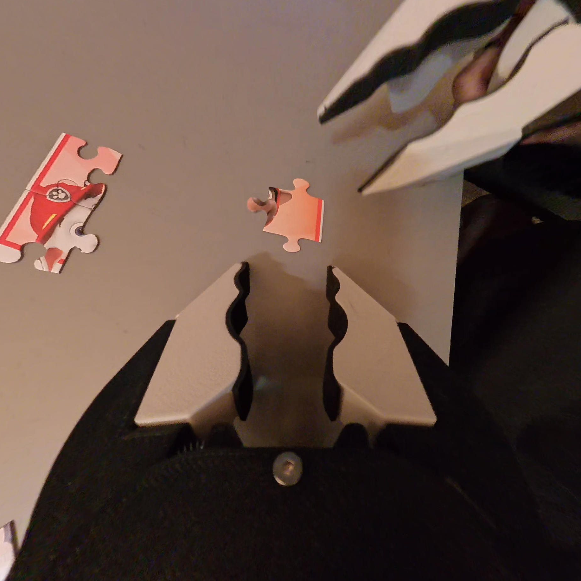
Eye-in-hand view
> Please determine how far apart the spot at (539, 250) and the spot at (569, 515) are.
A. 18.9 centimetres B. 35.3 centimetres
A.
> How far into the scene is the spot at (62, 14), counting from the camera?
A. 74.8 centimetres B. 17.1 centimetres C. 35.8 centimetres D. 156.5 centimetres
B.
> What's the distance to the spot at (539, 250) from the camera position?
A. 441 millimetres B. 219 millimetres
B.
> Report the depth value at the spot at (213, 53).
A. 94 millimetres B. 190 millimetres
B.
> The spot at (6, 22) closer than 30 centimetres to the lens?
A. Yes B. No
A.
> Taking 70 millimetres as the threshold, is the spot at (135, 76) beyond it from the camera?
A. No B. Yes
B.
